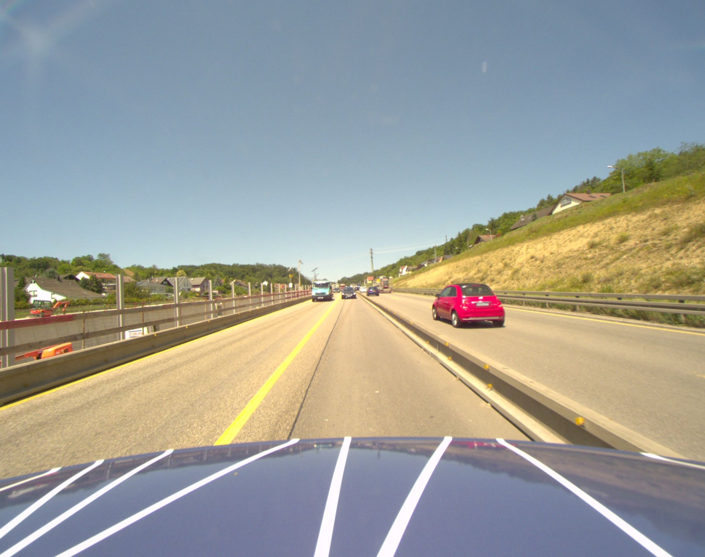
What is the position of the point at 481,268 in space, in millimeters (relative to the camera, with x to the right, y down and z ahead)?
(16816, -1271, 39328)

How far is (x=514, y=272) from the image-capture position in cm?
2948

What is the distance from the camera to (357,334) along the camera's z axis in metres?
10.0

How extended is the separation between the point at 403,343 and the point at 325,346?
7.19ft

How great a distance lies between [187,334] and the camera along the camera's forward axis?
29.9ft

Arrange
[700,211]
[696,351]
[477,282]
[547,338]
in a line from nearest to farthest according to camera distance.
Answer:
1. [696,351]
2. [547,338]
3. [700,211]
4. [477,282]

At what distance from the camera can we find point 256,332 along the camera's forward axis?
37.2 feet

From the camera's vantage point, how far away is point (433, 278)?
57283 mm

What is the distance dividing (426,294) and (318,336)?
28471 millimetres

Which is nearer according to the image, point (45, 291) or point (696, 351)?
point (696, 351)

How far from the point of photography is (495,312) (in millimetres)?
8175

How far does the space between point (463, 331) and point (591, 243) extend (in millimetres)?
19646

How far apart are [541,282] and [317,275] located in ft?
175

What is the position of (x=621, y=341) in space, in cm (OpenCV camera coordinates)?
(678, 161, 757)

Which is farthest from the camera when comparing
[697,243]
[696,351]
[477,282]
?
[477,282]

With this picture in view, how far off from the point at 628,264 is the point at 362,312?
15.4m

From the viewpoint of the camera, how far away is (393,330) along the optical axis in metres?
10.6

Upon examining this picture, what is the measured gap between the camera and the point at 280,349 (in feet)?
26.3

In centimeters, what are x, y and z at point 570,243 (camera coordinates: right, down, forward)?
(1911, -303, 2656)

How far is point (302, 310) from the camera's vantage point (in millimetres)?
20900

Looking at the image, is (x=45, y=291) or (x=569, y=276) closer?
(x=569, y=276)

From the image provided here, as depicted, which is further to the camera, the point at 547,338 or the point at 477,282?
the point at 477,282

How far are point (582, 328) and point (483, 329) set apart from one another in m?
4.35
